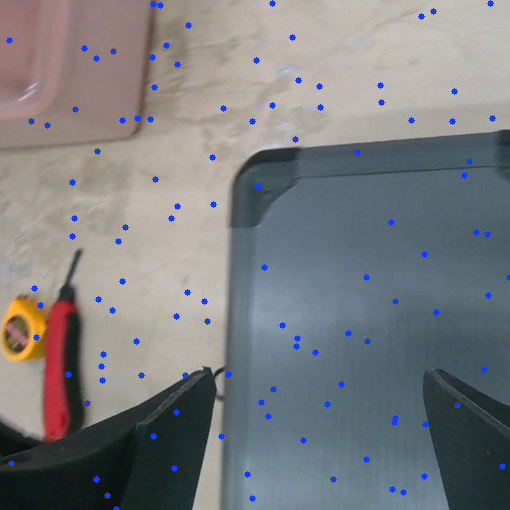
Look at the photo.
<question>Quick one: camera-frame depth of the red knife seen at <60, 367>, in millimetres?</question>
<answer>453 millimetres.</answer>
